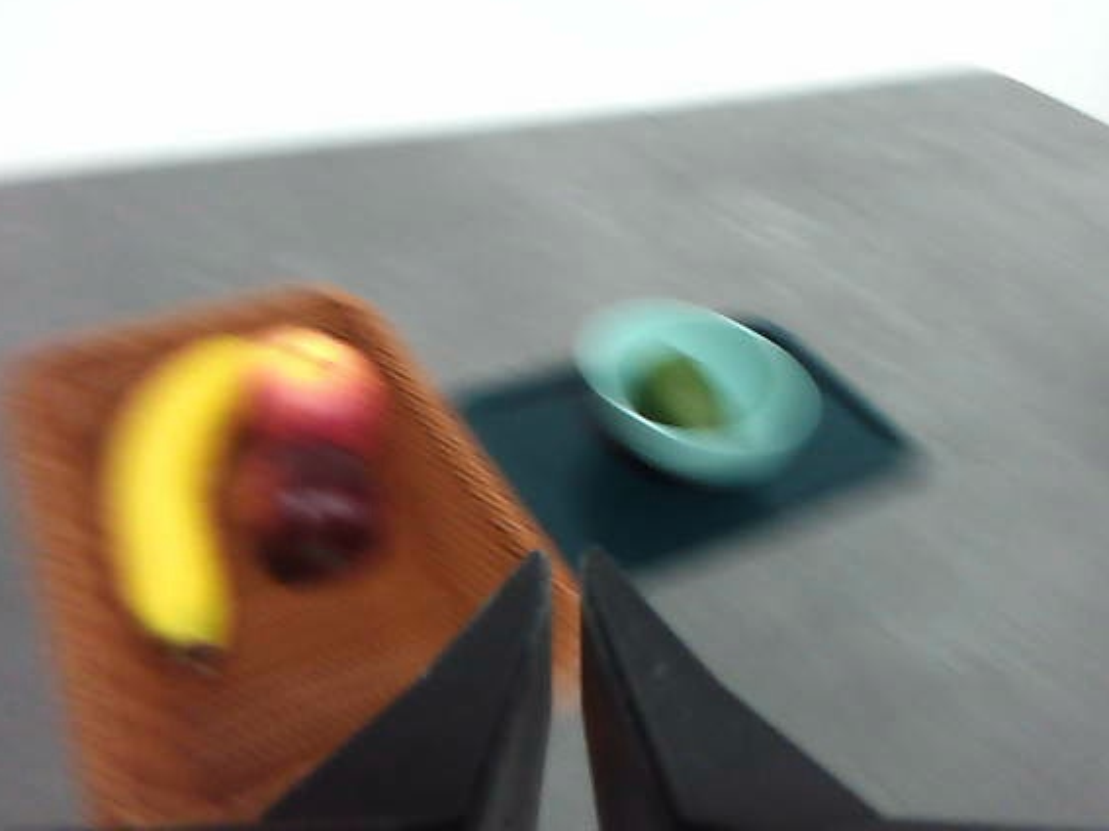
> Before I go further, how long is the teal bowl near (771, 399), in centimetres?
Somewhere around 17.2 cm.
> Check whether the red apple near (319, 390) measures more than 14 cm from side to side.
nope
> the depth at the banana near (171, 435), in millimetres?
The banana near (171, 435) sits about 445 mm away.
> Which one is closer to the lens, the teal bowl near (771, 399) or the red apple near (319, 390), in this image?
The red apple sits closer.
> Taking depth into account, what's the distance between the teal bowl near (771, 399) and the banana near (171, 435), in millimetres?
About 331 mm, straight-line.
